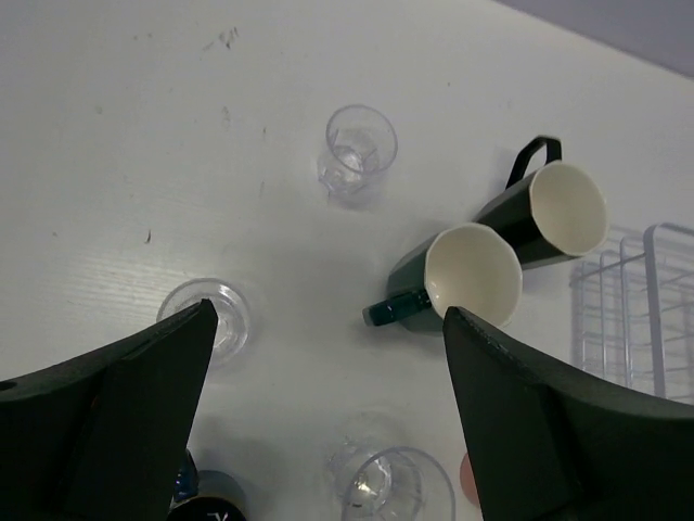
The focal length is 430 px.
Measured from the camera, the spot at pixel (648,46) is 57 centimeters away.
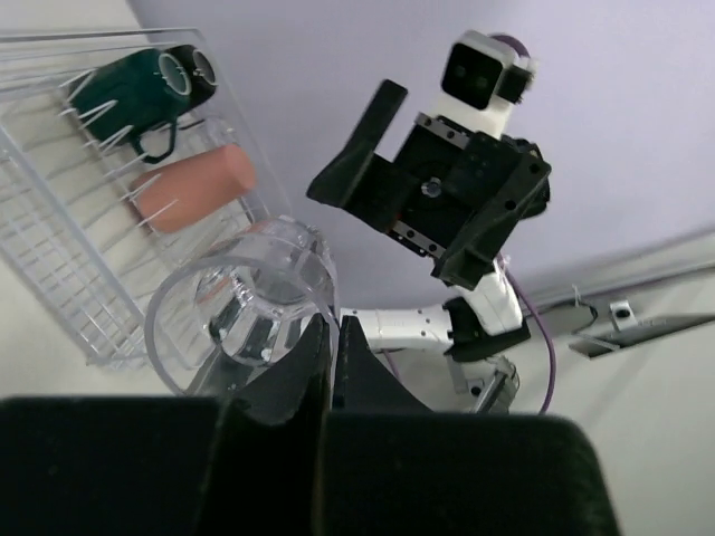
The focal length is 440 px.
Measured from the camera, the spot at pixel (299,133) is 79 centimeters away.
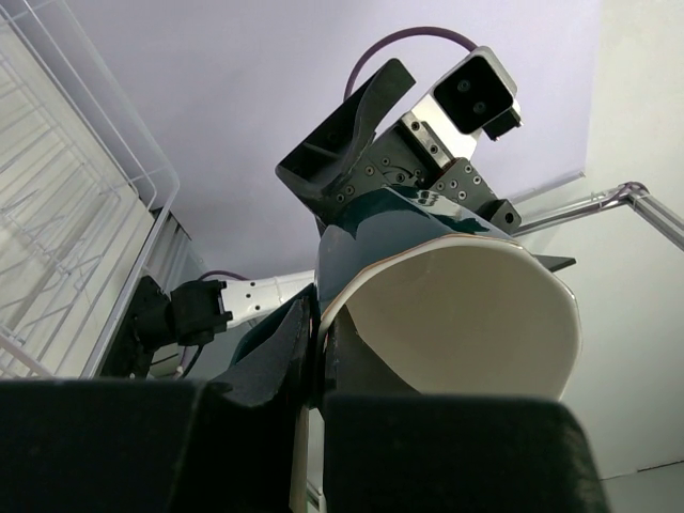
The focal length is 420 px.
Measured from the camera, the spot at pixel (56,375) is 47 centimeters away.
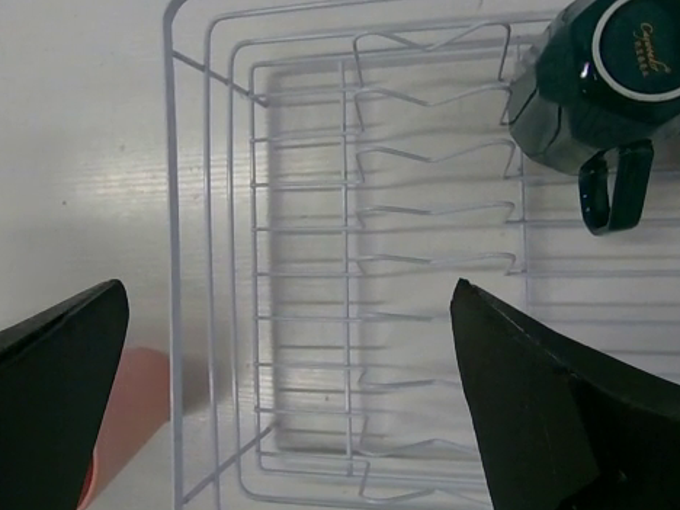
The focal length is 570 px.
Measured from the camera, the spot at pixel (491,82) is 37 centimeters away.
